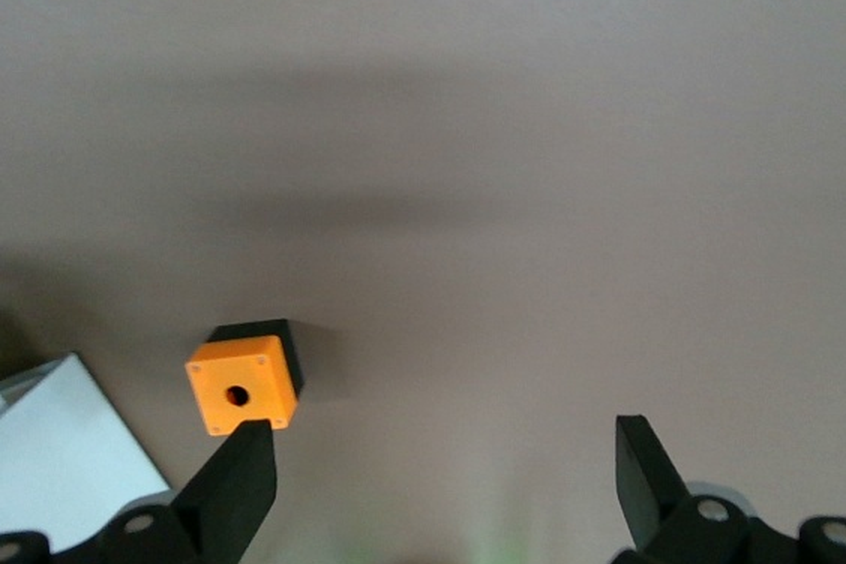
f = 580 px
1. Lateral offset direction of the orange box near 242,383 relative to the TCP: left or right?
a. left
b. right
a
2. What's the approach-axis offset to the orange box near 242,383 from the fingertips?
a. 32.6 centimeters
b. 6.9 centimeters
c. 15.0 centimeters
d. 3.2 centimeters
a
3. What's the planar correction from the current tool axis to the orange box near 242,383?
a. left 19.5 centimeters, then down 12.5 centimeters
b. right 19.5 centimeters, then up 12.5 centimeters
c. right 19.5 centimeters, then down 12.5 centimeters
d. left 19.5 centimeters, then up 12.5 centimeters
a
